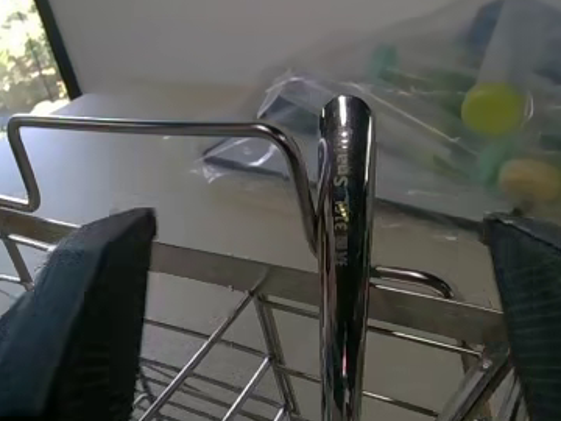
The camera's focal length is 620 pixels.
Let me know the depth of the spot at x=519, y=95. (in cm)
39.0
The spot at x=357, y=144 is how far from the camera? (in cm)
10.6
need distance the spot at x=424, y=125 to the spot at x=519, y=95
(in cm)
6.0
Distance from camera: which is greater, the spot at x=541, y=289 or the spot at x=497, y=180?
spot at x=497, y=180
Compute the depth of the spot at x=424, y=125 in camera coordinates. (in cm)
41.6
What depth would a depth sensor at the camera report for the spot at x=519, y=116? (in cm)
38.5
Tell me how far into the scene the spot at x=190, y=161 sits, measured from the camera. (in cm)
56.6
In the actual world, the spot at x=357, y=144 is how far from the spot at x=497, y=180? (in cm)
30.0
